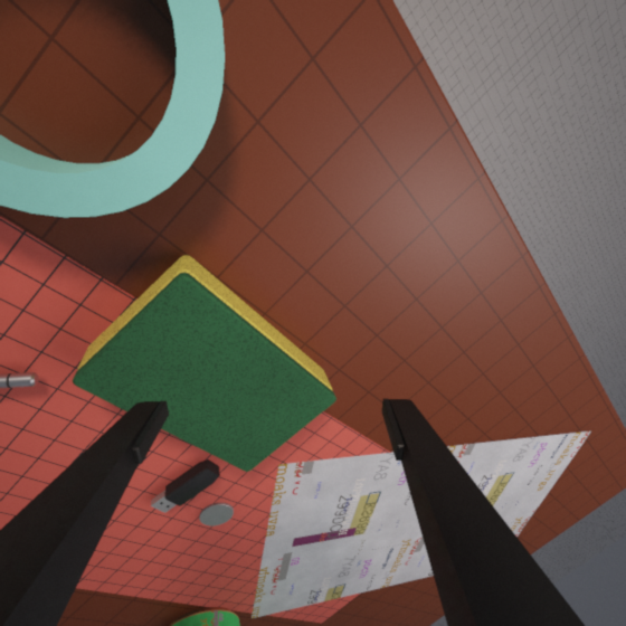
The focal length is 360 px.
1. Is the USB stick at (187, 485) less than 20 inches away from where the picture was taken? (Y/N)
Y
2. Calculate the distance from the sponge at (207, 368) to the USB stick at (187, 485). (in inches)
4.0 inches
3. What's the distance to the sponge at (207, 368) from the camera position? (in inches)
6.2 inches
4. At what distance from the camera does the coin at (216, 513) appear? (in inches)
9.7 inches
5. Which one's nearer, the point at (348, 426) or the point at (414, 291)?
The point at (414, 291)
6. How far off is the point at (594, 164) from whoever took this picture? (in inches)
48.1 inches
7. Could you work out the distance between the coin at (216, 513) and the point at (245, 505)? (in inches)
0.8 inches
